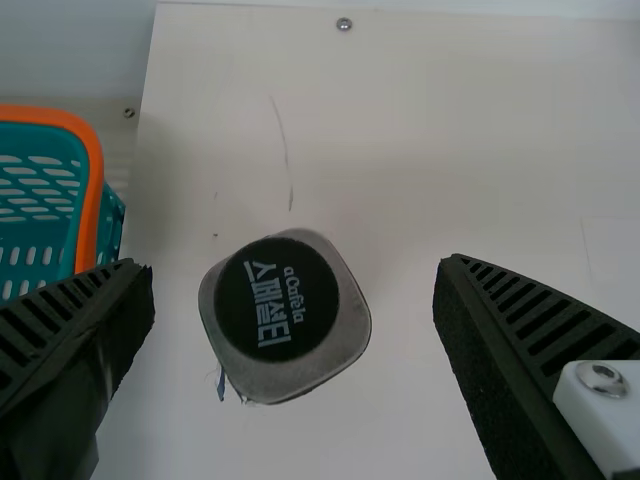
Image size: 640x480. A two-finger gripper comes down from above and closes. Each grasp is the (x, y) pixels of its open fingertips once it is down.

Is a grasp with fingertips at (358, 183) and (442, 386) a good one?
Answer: No

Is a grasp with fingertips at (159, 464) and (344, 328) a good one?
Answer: No

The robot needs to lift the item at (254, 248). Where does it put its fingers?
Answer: [[187, 365], [366, 254]]

